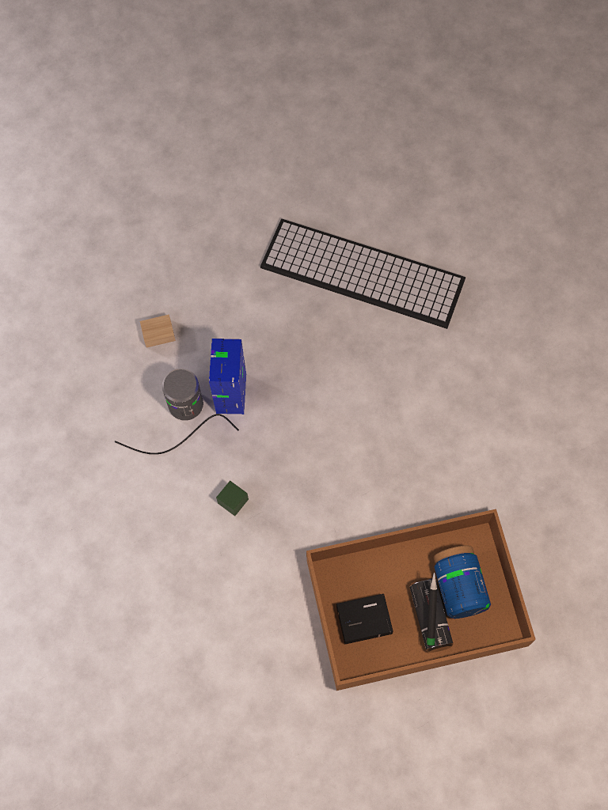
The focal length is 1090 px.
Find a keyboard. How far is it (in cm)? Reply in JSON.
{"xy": [363, 273], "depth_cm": 238.6}
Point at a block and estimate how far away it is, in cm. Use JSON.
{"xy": [232, 497], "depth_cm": 216.7}
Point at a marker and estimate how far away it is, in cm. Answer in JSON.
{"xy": [432, 612], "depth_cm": 202.8}
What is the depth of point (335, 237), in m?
2.424
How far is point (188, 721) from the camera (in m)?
2.049
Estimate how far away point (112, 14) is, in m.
2.684
